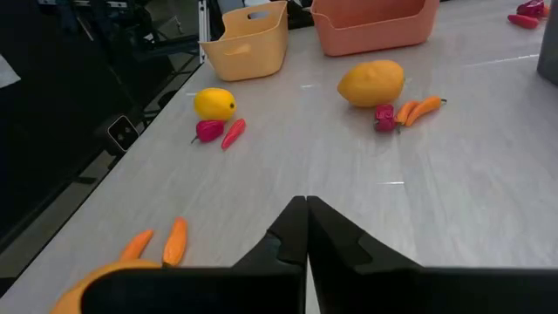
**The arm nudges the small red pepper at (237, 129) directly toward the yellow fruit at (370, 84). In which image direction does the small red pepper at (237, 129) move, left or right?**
Right.

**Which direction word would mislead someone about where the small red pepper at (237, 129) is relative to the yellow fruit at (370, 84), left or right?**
Right.

